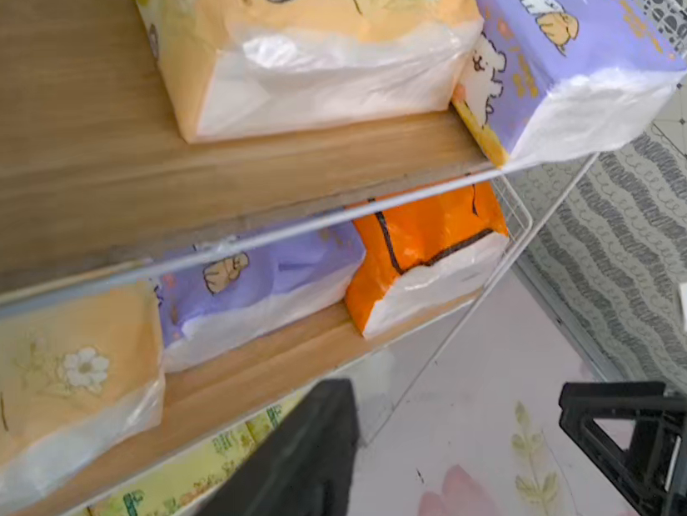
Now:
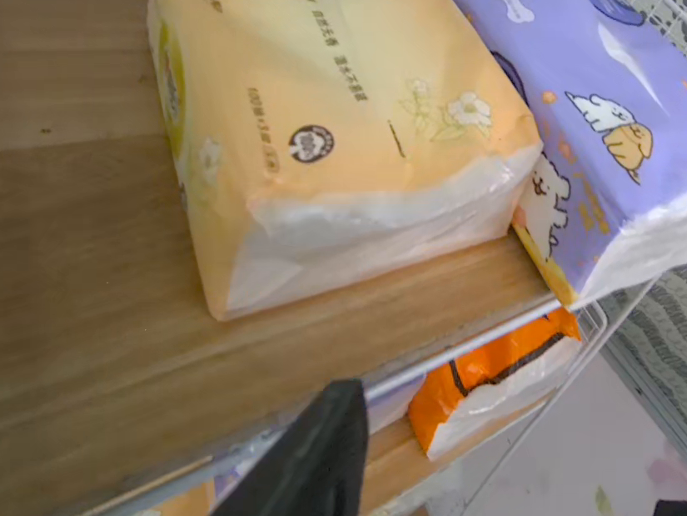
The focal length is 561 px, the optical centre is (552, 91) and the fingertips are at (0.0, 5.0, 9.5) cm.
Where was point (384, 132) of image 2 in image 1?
out of view
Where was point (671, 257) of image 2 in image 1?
[590, 136]
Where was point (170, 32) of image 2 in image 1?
out of view
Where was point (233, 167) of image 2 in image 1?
out of view
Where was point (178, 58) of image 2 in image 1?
out of view
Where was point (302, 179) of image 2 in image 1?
[272, 14]
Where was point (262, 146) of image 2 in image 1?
out of view
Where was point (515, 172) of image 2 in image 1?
[459, 39]
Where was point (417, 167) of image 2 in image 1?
[373, 24]
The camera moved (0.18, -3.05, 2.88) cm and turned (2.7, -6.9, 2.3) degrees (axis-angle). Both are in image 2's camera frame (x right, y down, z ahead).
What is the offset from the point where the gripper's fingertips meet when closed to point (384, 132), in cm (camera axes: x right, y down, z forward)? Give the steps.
In image 1: out of view, so can't triangulate
Depth ≈ 16.3 cm
Right of the camera = (x - centre x) * depth / focal length = (384 - 552) * 16.3 / 561 = -4.9 cm
Down from the camera = (y - centre y) * depth / focal length = (132 - 91) * 16.3 / 561 = 1.2 cm
From the fingertips = (right, down, depth) - fingertips = (-4.9, 1.2, 16.3) - (0.0, 5.0, 9.5) = (-4.9, -3.8, 6.8) cm
Would closing now pinch that exact spot? no
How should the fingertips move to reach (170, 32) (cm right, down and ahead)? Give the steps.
In image 1: out of view, so can't triangulate
Depth ≈ 17.3 cm
Right of the camera = (x - centre x) * depth / focal length = (170 - 552) * 17.3 / 561 = -11.8 cm
Down from the camera = (y - centre y) * depth / focal length = (32 - 91) * 17.3 / 561 = -1.8 cm
From the fingertips = (right, down, depth) - fingertips = (-11.8, -1.8, 17.3) - (0.0, 5.0, 9.5) = (-11.8, -6.8, 7.8) cm
Would closing now pinch that exact spot? no
